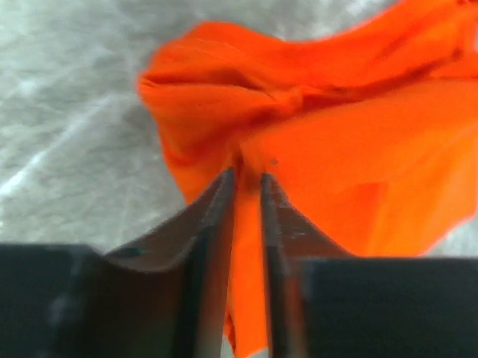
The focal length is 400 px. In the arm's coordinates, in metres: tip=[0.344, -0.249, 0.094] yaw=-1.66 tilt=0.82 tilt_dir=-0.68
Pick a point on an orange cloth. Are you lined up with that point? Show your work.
Orange cloth: pixel (366, 118)
Where the gripper would land, going straight down: (195, 147)
Offset right in the image ≈ 0.076 m
Offset up in the image ≈ 0.015 m
Image right, in the arm's axes = (cos(yaw), sin(yaw)) = (cos(-1.66), sin(-1.66)) = (-0.089, -0.996)
Image up, in the arm's axes = (-sin(yaw), cos(yaw)) = (0.996, -0.089)
Move = offset right × image right + offset up × image up = 0.076 × (-0.089, -0.996) + 0.015 × (0.996, -0.089) = (0.008, -0.077) m
Goal = tip + move = (0.344, -0.249) + (0.008, -0.077) = (0.352, -0.326) m
Length of the move = √(0.008² + (-0.077)²) = 0.077 m
Lined up (within 0.02 m)? 0.077 ≥ 0.02, so no
